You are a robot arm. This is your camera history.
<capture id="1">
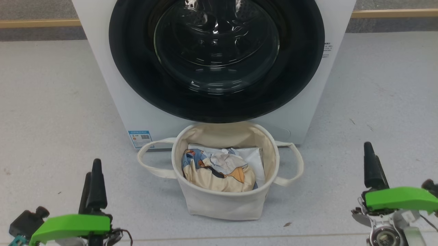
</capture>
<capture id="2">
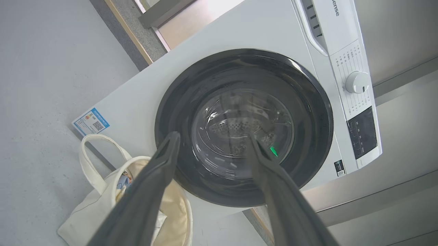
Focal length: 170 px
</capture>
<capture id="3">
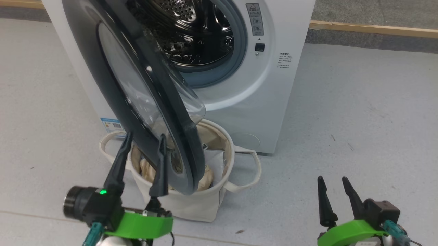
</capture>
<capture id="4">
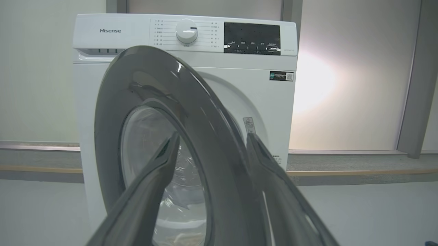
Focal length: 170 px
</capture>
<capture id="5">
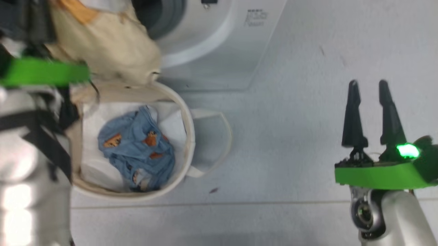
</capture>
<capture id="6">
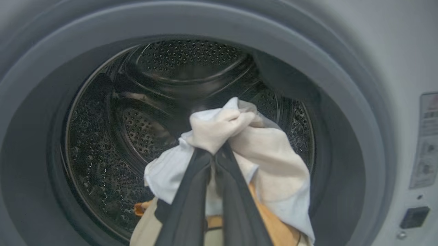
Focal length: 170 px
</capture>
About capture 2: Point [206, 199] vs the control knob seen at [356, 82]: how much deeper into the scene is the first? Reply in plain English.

The additional distance from the camera to point [206, 199], beyond the control knob seen at [356, 82], is 139 millimeters.

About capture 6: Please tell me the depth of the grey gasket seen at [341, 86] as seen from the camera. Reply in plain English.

The camera sees the grey gasket seen at [341, 86] at a depth of 101 millimeters.

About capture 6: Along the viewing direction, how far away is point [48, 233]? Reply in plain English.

Looking through the camera, point [48, 233] is about 173 millimeters away.

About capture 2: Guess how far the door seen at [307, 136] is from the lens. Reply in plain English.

Looking through the camera, the door seen at [307, 136] is about 451 millimeters away.

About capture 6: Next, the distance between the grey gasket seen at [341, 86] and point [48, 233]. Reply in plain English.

The vector from the grey gasket seen at [341, 86] to point [48, 233] has a length of 308 millimeters.

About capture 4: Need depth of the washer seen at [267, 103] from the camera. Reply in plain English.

The depth of the washer seen at [267, 103] is 464 millimeters.

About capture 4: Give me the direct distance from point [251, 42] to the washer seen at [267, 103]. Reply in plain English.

Straight-line distance, point [251, 42] to the washer seen at [267, 103]: 163 millimeters.

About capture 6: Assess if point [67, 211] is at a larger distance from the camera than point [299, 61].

Yes.

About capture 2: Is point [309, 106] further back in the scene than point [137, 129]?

No.

